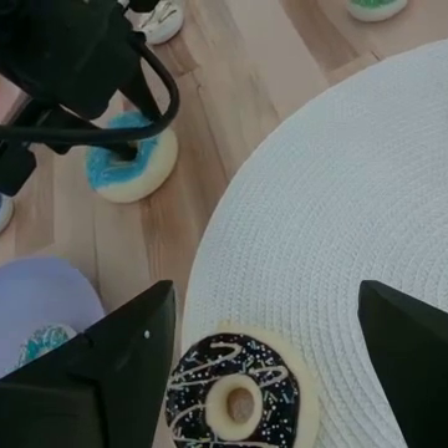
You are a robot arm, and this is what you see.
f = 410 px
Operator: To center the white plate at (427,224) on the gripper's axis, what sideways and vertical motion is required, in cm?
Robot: Right: 10.1 cm / down: 2.3 cm
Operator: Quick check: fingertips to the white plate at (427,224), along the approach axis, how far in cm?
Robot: 12.1 cm
